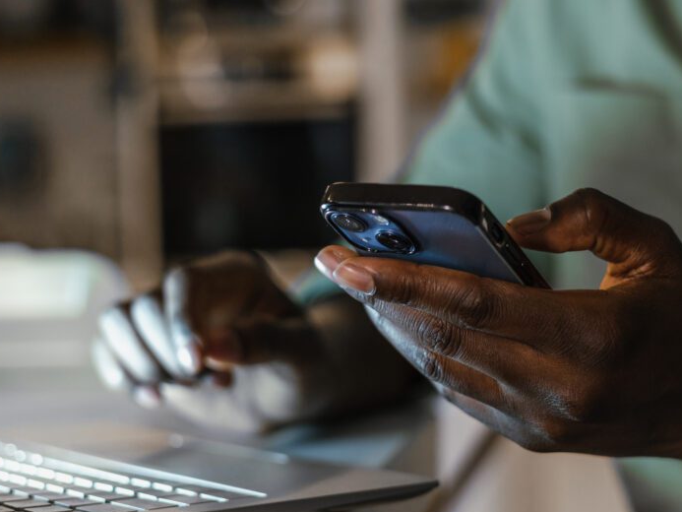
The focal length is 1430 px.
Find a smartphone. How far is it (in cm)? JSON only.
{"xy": [427, 228], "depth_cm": 60.2}
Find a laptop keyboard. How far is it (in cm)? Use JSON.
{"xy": [74, 487], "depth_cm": 71.8}
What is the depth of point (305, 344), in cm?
89.3
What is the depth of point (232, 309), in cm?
86.3
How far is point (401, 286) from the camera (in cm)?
61.1
